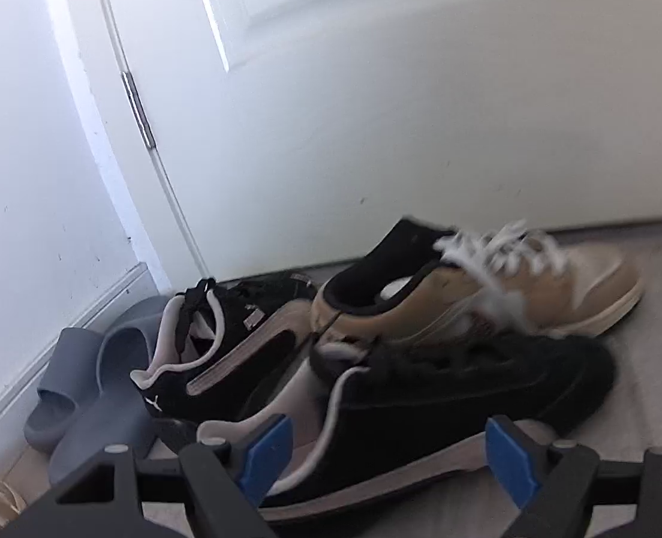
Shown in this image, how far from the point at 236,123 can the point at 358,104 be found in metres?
0.143

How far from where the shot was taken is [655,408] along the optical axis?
0.207 meters

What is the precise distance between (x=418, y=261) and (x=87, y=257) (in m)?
0.480

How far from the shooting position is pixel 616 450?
0.643ft

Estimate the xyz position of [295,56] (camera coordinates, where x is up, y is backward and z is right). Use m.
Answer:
(0.217, -0.421, -0.041)

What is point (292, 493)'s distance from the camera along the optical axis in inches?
7.16

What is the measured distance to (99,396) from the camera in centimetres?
39.9

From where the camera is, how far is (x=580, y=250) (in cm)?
29.7

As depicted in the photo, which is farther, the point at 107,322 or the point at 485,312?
the point at 107,322

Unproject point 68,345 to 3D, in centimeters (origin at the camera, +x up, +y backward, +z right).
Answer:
(-7.5, -43.1, -29.3)

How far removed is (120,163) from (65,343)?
0.255m

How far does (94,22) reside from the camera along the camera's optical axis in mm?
468

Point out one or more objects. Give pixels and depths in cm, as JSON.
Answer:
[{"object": "grey slides", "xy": [90, 394], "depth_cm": 39.9}, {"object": "black sneaker", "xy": [444, 394], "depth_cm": 19.3}, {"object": "tan sneaker", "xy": [480, 285], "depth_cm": 24.8}]

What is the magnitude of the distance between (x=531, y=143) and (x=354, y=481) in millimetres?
344

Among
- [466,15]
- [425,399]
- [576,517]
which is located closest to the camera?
[576,517]

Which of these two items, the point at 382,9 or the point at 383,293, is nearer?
the point at 383,293

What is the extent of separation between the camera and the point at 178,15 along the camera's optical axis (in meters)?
0.436

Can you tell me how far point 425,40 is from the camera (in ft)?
1.222
